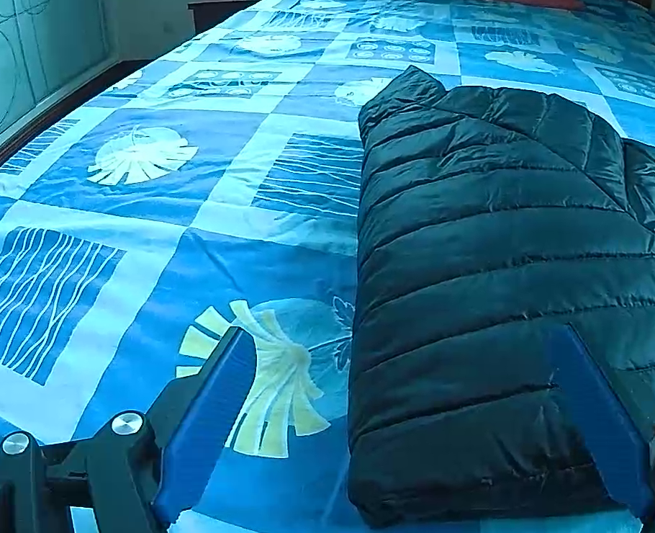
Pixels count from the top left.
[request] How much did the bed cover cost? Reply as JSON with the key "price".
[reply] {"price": "can't tell from the photo"}
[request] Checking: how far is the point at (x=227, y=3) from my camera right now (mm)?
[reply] 1538 mm
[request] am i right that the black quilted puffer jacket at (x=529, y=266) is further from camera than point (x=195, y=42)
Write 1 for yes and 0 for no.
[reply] 0
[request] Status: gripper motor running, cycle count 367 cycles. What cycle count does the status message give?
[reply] The status message gives a count of 367 cycles.
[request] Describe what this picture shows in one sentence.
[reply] A two-jawed gripper with blue fingertips is held over a bed with a blue and white patterned cover, where a dark quilted puffer garment lies folded.
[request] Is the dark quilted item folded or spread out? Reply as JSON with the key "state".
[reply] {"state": "folded"}
